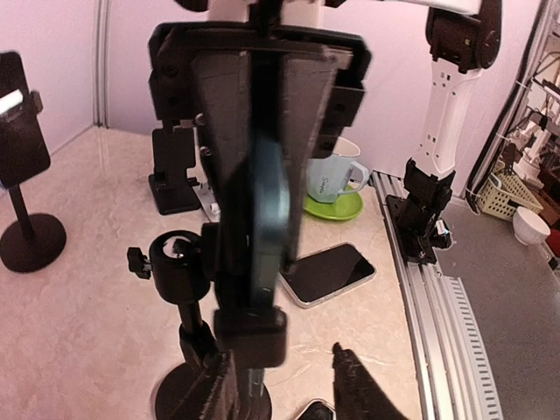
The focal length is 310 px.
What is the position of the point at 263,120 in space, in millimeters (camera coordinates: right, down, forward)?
(-6, -33, 110)

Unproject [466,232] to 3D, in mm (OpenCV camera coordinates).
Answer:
(425, 50, 618)

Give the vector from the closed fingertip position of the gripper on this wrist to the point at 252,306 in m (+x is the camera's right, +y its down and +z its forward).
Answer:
(-0.010, -0.020, 0.001)

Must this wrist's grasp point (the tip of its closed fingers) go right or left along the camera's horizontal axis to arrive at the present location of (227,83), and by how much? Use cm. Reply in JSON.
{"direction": "left", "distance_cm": 2.0}

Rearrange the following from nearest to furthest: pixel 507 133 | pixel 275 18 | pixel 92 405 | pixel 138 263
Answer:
pixel 275 18 → pixel 138 263 → pixel 92 405 → pixel 507 133

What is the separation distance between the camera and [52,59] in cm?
46.5

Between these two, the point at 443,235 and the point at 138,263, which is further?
the point at 443,235

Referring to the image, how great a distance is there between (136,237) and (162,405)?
0.816 ft

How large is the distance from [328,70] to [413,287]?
0.434 m

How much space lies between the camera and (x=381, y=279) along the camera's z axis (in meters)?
0.453

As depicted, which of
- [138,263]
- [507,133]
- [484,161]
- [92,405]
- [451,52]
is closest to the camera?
[138,263]

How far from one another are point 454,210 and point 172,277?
28.85 inches

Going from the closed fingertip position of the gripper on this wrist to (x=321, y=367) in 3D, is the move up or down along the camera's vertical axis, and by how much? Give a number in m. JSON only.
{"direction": "down", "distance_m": 0.128}

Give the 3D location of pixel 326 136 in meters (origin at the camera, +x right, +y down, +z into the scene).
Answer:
(0.023, -0.038, 0.153)

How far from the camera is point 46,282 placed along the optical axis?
31.3 cm

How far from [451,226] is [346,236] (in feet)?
0.952

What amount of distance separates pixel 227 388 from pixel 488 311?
0.522 m

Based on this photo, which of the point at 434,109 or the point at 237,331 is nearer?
the point at 237,331

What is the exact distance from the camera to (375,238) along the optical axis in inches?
21.11

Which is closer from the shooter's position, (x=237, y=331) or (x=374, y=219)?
(x=237, y=331)

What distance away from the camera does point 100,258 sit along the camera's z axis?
37.0 centimetres

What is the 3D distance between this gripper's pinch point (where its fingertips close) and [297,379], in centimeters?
24.8

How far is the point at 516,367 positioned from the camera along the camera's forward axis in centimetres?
33.7

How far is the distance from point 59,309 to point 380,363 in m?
0.396

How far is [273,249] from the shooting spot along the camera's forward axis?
0.082 metres

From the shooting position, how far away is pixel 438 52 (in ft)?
1.130

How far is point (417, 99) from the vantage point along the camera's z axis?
0.640 meters
